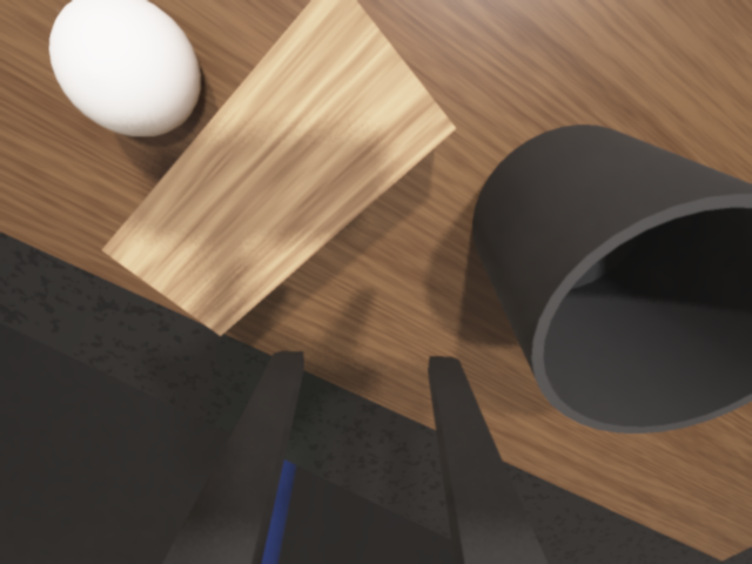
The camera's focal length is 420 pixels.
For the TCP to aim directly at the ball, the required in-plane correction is 66 mm to the left and 63 mm up.
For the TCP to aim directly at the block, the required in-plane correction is 26 mm to the left and 36 mm up.
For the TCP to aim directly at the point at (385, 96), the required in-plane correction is 5 mm to the right and 56 mm up.
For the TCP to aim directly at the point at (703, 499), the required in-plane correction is 219 mm to the right and 195 mm down.
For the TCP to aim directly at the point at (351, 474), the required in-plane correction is 13 mm to the left and 171 mm down.
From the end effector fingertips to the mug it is 122 mm.
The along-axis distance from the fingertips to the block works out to 46 mm.
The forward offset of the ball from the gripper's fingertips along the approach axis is 47 mm.
